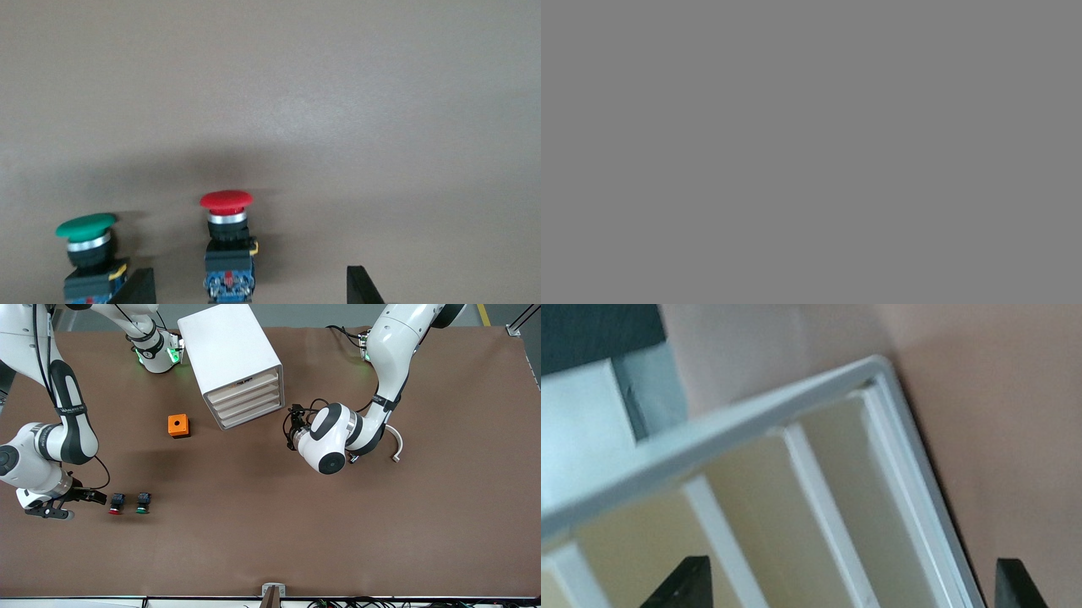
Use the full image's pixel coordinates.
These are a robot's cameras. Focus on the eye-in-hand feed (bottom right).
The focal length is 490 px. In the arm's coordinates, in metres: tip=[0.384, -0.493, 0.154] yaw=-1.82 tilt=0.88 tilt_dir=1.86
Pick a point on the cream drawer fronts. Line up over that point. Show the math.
Cream drawer fronts: at (843, 523)
Going straight down, the gripper lands at: (1075, 416)
Offset right in the picture ~ -0.103 m
Offset up in the picture ~ -0.086 m
Picture right, in the arm's axes = (cos(yaw), sin(yaw)) = (cos(-1.82), sin(-1.82)) = (-0.247, -0.969)
Picture up, in the arm's axes = (-sin(yaw), cos(yaw)) = (0.969, -0.247)
Move = offset right * picture right + offset up * picture up = -0.103 * (-0.247, -0.969) + (-0.086) * (0.969, -0.247) = (-0.058, 0.121) m
New position = tip + move = (0.384, -0.493) + (-0.058, 0.121) = (0.326, -0.372) m
Length of the move = sqrt((-0.058)**2 + 0.121**2) = 0.134 m
Lined up already (within 0.02 m)? 0.134 >= 0.02, so no
